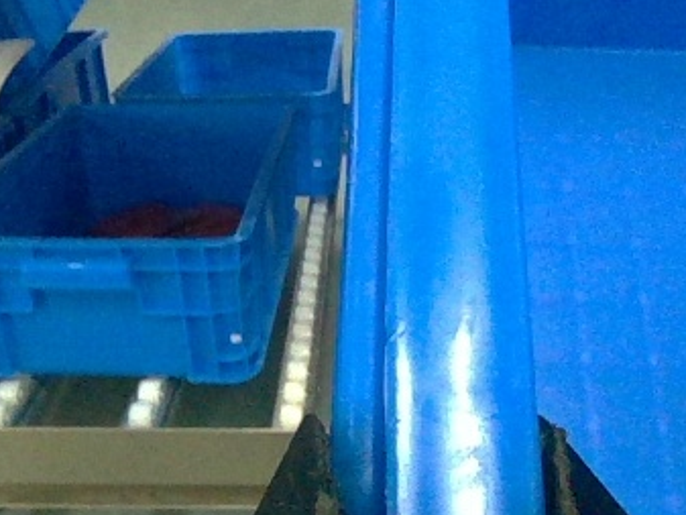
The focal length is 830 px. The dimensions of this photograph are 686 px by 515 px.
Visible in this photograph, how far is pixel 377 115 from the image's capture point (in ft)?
0.354

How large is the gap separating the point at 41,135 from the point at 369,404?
3.320ft

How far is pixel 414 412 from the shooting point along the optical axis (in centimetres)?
8.4

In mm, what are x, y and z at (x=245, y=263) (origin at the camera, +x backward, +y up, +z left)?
(-789, -6, 93)

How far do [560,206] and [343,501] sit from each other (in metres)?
0.207

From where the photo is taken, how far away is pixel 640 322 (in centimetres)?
25.7

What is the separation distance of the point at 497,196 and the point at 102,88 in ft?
4.170

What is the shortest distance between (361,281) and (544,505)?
0.104ft

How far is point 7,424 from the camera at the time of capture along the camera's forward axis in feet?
2.654

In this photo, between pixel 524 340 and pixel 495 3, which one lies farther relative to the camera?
pixel 495 3

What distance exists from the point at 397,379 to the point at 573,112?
233 millimetres

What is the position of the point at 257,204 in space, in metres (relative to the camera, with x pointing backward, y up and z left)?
(-0.806, 0.052, 0.083)

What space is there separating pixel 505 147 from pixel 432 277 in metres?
0.021

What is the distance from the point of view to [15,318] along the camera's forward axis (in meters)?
0.808

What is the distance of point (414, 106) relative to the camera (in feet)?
0.337

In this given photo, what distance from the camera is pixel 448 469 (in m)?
0.080

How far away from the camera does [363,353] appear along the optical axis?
91mm

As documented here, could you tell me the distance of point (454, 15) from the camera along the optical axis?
0.110m

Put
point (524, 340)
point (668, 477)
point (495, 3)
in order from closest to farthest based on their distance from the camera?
point (524, 340) < point (495, 3) < point (668, 477)

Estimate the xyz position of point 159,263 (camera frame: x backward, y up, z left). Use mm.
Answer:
(-770, -5, 170)

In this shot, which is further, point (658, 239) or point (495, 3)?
point (658, 239)

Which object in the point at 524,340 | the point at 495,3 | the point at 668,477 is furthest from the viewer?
the point at 668,477
